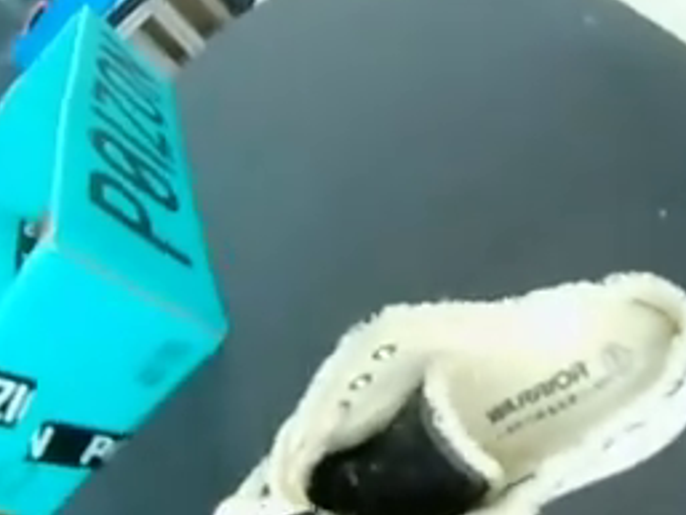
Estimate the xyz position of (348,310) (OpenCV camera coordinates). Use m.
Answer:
(0.003, 0.032, 0.347)

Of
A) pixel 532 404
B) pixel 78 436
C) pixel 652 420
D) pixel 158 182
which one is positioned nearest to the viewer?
pixel 652 420

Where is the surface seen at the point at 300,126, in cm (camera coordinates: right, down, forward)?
(-3.9, -10.7, 46.2)

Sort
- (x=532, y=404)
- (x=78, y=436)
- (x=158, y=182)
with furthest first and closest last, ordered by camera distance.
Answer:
1. (x=158, y=182)
2. (x=78, y=436)
3. (x=532, y=404)

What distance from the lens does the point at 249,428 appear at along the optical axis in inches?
13.76

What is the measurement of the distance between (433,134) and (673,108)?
0.525 ft

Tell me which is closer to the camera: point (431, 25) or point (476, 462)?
point (476, 462)

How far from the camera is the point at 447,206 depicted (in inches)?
13.54

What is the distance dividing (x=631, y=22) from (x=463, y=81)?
13.1 cm

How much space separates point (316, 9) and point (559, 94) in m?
0.316

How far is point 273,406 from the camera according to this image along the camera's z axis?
0.346 metres

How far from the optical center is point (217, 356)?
392 mm

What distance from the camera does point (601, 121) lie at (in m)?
0.316

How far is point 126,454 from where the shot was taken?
1.334ft

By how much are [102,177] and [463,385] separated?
10.93 inches

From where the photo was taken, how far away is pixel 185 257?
40.6 centimetres

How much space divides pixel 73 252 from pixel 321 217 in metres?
0.175

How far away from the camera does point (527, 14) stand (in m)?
0.398

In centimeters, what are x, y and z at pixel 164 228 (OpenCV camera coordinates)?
(-13.4, -2.4, 40.3)

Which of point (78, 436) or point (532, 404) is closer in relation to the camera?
point (532, 404)

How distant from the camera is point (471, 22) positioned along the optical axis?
42.3 cm

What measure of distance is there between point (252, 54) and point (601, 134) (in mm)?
393

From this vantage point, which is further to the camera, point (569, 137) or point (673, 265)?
point (569, 137)
